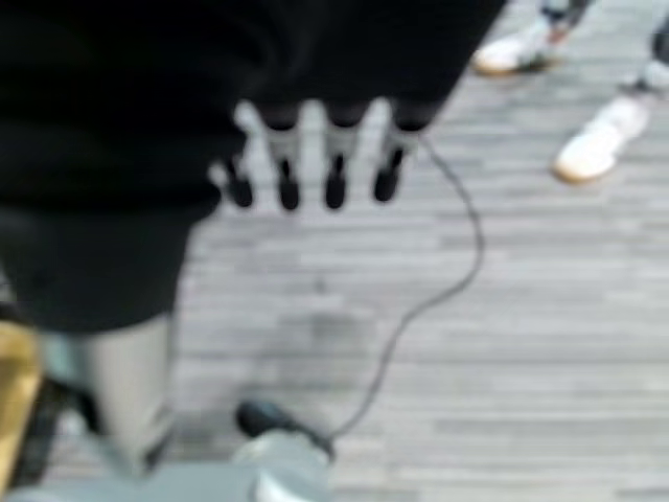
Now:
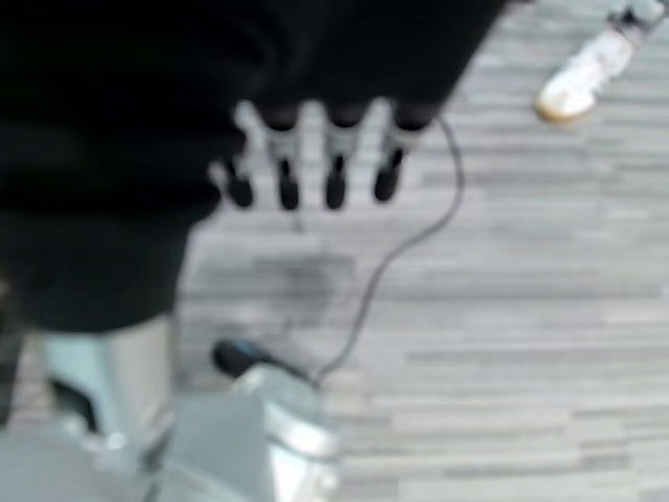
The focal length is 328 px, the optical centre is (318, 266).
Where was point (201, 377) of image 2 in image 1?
[222, 438]
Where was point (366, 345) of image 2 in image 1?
[388, 411]
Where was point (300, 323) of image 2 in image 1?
[321, 385]
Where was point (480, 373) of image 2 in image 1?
[512, 446]
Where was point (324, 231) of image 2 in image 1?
[345, 292]
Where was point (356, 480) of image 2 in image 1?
out of view
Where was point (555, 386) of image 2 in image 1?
[596, 463]
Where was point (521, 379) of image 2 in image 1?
[557, 454]
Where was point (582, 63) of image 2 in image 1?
[599, 127]
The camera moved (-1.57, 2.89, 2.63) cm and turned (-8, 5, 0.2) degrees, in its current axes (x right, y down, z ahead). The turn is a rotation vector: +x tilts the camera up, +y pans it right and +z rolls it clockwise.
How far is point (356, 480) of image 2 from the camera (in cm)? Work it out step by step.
Match in image 1: out of view, so can't triangulate
Depth ≈ 56.7 cm
